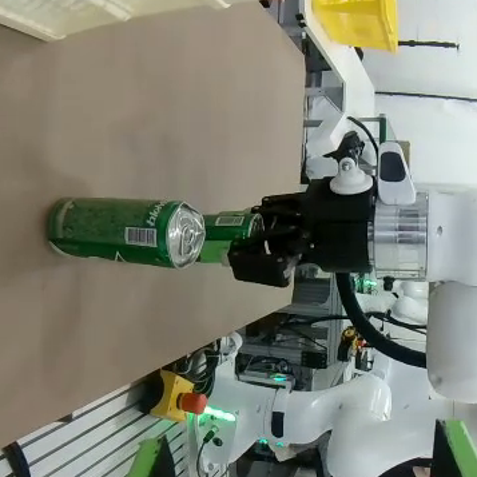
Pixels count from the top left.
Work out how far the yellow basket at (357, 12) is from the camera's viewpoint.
The distance between the lens and the yellow basket at (357, 12) is 106.3 cm.
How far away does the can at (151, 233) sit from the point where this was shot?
The distance from the camera to the can at (151, 233) is 34.6 cm.
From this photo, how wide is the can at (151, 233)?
The real-world width of the can at (151, 233) is close to 4.9 cm.
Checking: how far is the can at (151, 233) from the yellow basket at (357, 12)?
The yellow basket at (357, 12) lies at a distance from the can at (151, 233) of about 104.7 cm.
